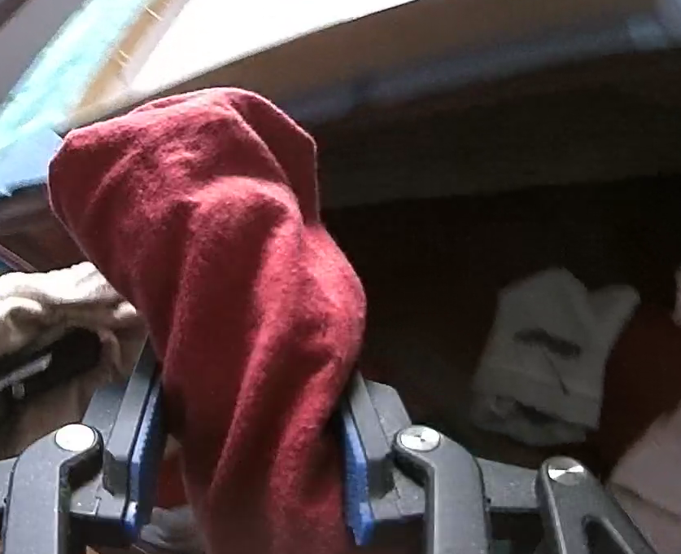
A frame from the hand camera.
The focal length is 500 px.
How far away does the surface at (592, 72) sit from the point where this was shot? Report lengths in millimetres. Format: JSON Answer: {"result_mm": 133}
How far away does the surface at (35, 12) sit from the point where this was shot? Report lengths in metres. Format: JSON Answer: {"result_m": 1.213}
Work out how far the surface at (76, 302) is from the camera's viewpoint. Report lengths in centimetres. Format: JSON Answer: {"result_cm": 15.8}
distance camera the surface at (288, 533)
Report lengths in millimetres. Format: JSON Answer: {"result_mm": 86}
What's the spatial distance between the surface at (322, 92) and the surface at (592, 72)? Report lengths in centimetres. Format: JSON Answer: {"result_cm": 10.4}
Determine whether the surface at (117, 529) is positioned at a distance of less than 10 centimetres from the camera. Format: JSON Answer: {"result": true}
